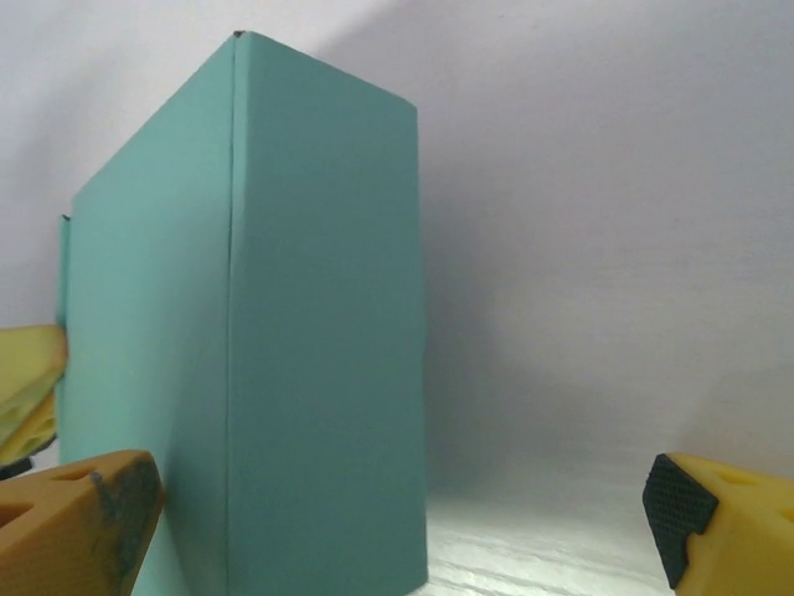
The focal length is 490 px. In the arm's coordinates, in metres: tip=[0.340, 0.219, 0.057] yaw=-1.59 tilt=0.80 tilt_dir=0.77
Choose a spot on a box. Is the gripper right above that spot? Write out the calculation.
Box: pixel (284, 348)
Where the gripper would land: (404, 481)
Error right in the picture ~ -0.007 m
Error up in the picture ~ 0.026 m
Picture right, in the arm's axes = (cos(yaw), sin(yaw)) = (cos(-1.59), sin(-1.59)) = (-0.019, -1.000)
Picture up, in the arm's axes = (-sin(yaw), cos(yaw)) = (1.000, -0.019)
Move = error right * picture right + error up * picture up = -0.007 * (-0.019, -1.000) + 0.026 * (1.000, -0.019) = (0.026, 0.007) m
Target = tip + move = (0.340, 0.219) + (0.026, 0.007) = (0.366, 0.226) m
Length of the move = sqrt(0.026**2 + 0.007**2) = 0.027 m
Lined up (within 0.02 m)? 0.027 >= 0.02, so no
